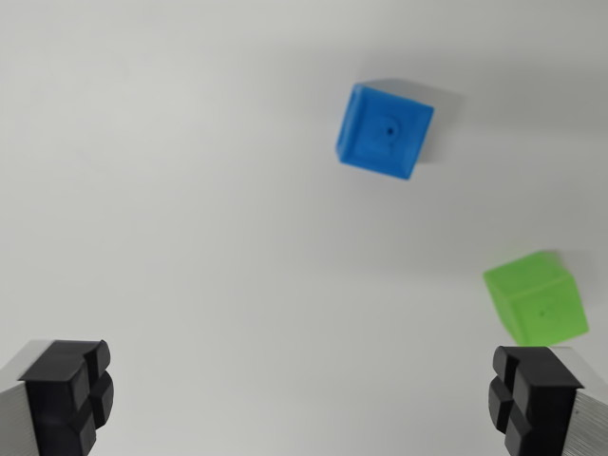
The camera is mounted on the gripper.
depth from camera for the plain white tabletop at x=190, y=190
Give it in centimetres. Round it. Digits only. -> 41
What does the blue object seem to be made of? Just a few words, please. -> Smooth plastic, it seems
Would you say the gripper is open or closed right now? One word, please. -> Open
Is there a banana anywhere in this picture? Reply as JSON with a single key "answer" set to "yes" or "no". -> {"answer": "no"}
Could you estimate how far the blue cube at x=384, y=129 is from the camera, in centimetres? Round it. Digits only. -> 34
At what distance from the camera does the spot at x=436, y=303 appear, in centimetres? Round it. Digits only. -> 44
